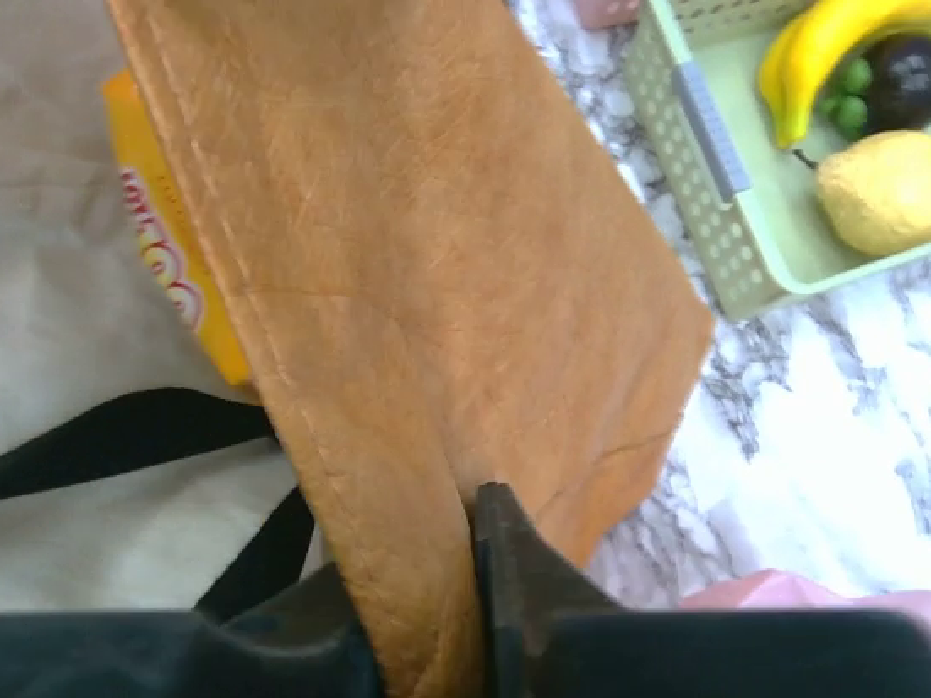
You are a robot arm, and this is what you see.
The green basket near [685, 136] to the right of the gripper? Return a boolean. true
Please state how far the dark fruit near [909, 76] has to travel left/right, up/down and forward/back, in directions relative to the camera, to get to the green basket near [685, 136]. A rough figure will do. left by 15 cm; down by 5 cm; back by 2 cm
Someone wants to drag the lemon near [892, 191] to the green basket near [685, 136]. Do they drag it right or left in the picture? left
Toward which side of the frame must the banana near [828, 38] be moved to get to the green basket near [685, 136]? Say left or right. left
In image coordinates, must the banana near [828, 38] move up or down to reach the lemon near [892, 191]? down
